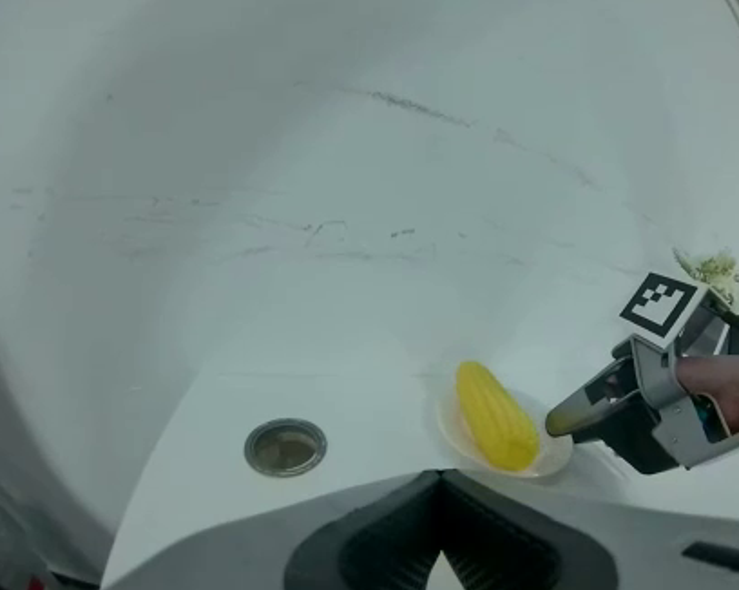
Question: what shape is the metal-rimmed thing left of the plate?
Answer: Round, like a disc

Question: Could you figure out which of the surface at (616,391) and the surface at (446,576) is farther away?
Answer: surface at (616,391)

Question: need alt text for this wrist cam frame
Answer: A yellow corn cob on a small pale plate on a white surface, with a second gripper reaching in from the right.

Question: how far is the surface at (578,151) from the corn near (493,417) in real life
Report lengths in inches. Number only.
Answer: 15.0

Question: Does the corn near (493,417) fall at a range of less than 5.2 inches from the camera?
Answer: No.

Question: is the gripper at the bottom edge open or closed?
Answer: The gripper at the bottom edge looks closed, with its jaw tips together.

